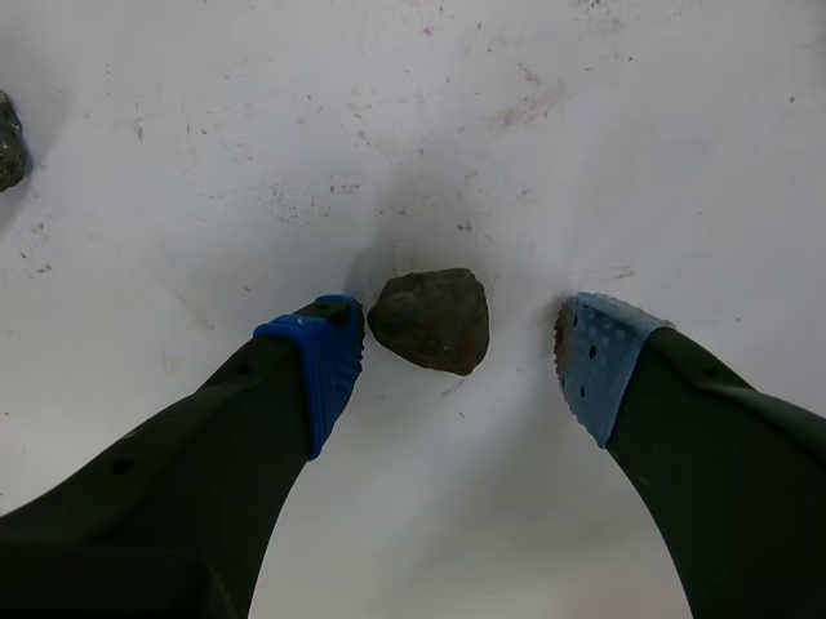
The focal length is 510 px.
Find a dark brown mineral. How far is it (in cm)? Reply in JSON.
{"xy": [429, 316], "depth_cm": 9.7}
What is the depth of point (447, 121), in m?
0.099
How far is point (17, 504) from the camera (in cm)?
14.7
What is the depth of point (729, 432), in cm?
8.0
